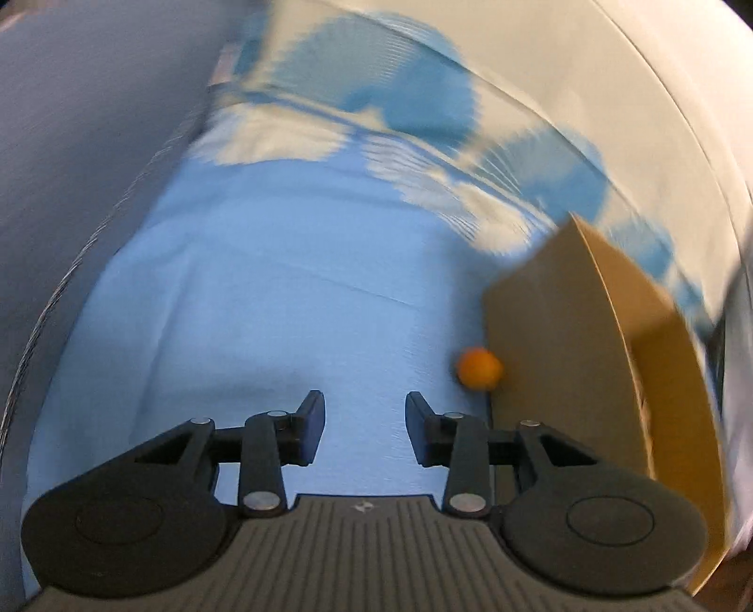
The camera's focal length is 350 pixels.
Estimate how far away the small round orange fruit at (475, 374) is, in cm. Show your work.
Actual size ≈ 3.7 cm
Edge pixels: (468, 388), (490, 351)
Size in the image = √((490 − 468)² + (388 − 351)²) = 43 px
Distance from the camera = focal length × actual size / size in the image = 350 × 3.7 / 43 = 30.1 cm
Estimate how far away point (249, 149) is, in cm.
34.5
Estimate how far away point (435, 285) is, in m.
0.342
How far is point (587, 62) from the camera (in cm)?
32.9
